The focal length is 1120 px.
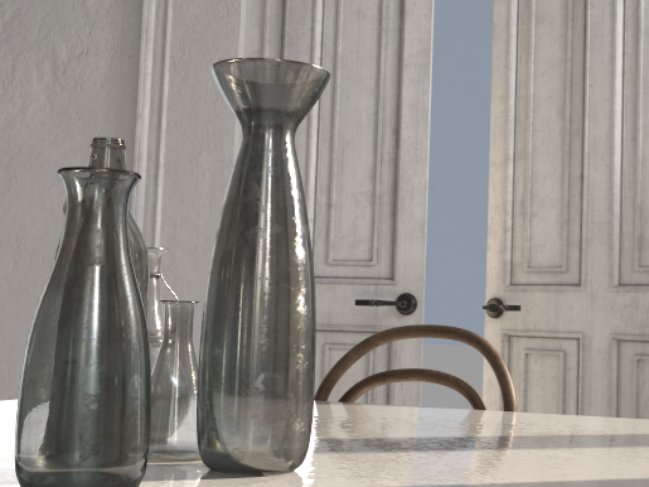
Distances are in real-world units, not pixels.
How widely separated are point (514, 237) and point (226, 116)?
4.00 feet

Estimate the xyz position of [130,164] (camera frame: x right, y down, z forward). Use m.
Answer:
(-0.77, -0.32, 4.57)

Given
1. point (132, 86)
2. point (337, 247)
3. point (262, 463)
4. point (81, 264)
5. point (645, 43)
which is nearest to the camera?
point (81, 264)

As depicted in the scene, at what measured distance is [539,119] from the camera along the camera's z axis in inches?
167

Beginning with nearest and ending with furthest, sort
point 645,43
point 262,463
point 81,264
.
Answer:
point 81,264 < point 262,463 < point 645,43

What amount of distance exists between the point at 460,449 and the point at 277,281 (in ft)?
1.21

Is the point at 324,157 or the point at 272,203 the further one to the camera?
the point at 324,157

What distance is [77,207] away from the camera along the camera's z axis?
893 mm

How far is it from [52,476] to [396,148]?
3.38 meters

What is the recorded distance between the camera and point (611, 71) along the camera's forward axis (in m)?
4.00

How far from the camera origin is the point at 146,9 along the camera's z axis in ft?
14.9

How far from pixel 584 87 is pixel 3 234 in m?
2.45

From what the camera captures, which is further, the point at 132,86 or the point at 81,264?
the point at 132,86

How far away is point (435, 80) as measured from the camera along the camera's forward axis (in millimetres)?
44890

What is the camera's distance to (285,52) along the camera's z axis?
4345mm

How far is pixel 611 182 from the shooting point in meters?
3.96

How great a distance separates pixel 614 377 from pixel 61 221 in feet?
7.55

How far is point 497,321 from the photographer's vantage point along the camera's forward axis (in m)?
4.31

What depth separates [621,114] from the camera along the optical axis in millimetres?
3981

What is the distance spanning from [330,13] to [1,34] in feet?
4.90

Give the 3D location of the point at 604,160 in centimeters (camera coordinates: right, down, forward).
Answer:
(102, -30, 400)

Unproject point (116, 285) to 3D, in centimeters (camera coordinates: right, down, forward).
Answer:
(-16, 3, 88)

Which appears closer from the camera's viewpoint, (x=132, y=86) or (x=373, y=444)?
(x=373, y=444)
